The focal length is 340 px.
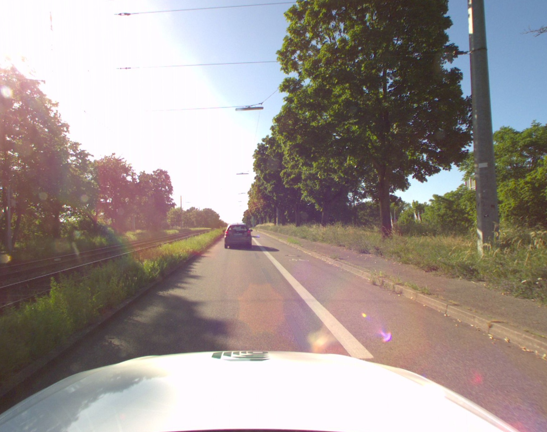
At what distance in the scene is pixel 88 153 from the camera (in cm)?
4138

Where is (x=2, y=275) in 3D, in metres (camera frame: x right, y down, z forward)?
(-8.48, 1.83, 9.81)

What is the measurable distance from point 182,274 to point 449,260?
7.07 m

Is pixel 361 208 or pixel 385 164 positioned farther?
pixel 361 208

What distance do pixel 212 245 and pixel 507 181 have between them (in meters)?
31.8

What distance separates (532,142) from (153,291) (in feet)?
134

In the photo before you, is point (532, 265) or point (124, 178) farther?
point (124, 178)

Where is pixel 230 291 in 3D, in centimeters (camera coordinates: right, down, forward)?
(-98, 162, 745)

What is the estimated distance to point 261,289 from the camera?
769cm

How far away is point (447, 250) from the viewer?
11.0 m

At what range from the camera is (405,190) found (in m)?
29.4

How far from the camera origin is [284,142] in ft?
50.6

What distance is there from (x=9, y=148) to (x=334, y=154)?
2005cm

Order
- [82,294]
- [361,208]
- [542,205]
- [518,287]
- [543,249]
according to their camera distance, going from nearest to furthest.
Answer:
1. [82,294]
2. [518,287]
3. [543,249]
4. [542,205]
5. [361,208]

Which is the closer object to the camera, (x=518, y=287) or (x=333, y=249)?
(x=518, y=287)

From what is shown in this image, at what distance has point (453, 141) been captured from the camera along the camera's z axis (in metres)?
13.6

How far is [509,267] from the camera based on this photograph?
7.49m

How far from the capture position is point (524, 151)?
1529 inches

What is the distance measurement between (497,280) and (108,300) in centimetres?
737

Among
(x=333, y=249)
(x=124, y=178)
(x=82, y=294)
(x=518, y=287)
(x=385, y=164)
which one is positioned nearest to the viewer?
(x=82, y=294)

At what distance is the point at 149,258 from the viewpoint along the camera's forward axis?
8.96 meters

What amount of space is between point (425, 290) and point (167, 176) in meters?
71.0

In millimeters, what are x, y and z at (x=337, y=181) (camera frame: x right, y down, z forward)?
(4345, -2381, 25139)
